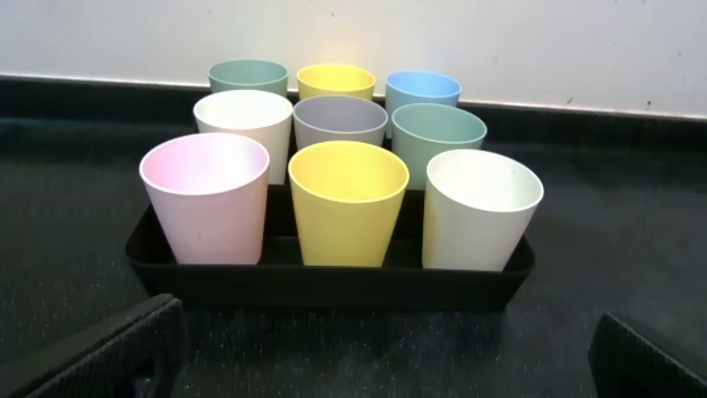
Prompt: what depth is the point at x=270, y=61 at
Response: 434 mm.

Prompt: I wonder if the point at x=341, y=314 is further away from the camera than the point at x=77, y=380.
Response: Yes.

Prompt: Of the point at x=212, y=266 and the point at x=689, y=246, which is a longer way from the camera?
Response: The point at x=689, y=246.

Prompt: Where along the depth axis is the point at x=432, y=360, counting from the camera?
Response: 261 mm.

Prompt: Could you estimate how far the point at x=439, y=206 is from the camera?
Response: 263 mm.

Prompt: Now find how far the point at x=270, y=61 is from the point at x=341, y=314.
Response: 272 mm.

Prompt: Can you estimate how far the point at x=77, y=380 is from the point at x=439, y=206?
Response: 217 mm.

